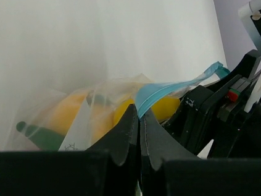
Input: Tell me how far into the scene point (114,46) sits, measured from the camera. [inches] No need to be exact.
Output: 15
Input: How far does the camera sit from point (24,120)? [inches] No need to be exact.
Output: 11
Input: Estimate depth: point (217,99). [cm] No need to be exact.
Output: 16
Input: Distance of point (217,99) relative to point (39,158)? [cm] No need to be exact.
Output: 14
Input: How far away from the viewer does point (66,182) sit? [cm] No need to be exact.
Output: 3
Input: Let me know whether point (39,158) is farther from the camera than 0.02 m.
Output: Yes
